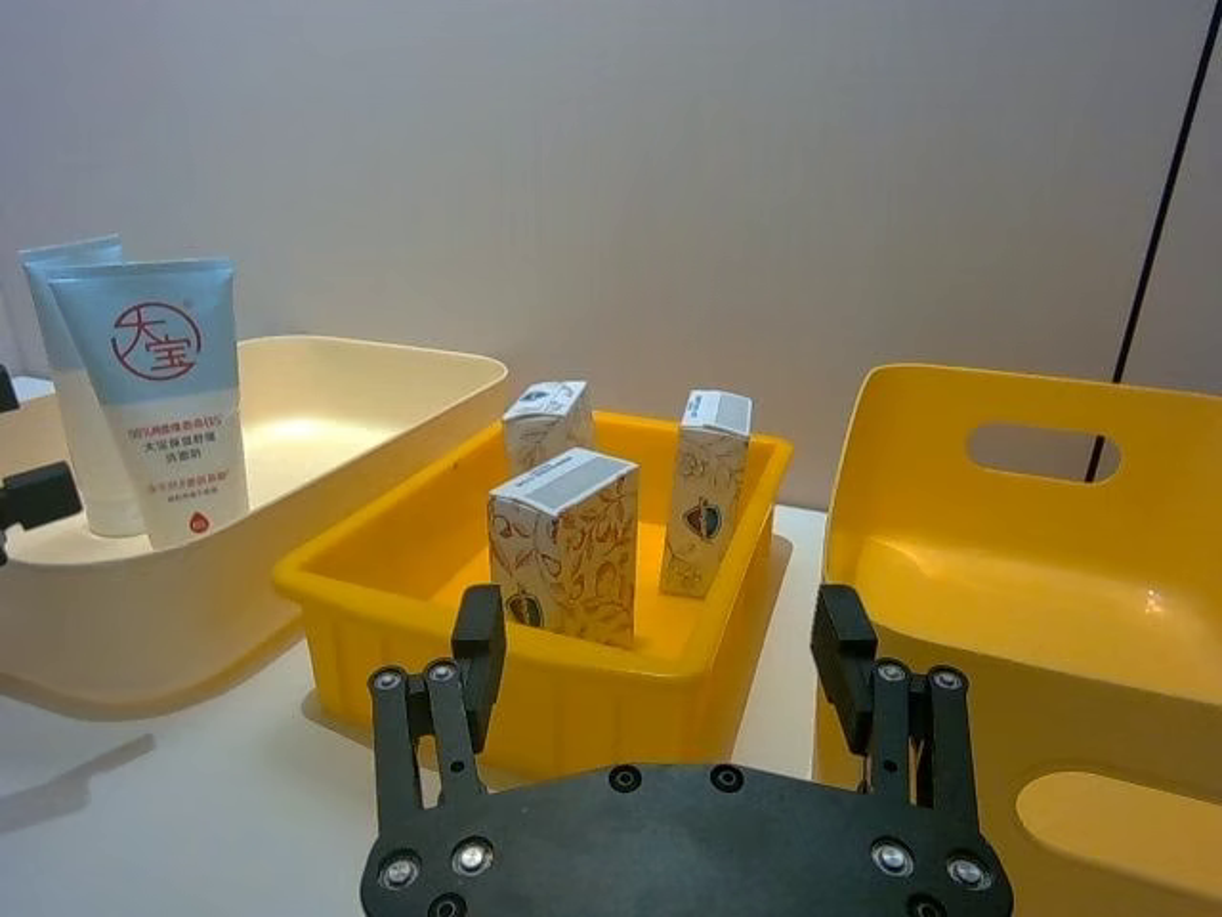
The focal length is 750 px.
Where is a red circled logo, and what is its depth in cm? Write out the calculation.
Location: (155, 342)
Edges: (156, 302), (156, 379)
Span in the image = 379 - 302 = 77 px
Actual span ~ 3.7 cm
Depth = focal length * actual span / span in the image = 750 * 3.7 / 77 = 36.0 cm
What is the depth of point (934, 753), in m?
0.134
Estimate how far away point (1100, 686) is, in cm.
17.3
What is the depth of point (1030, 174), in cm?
41.3
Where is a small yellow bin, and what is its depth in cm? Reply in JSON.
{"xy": [430, 535], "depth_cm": 39.6}
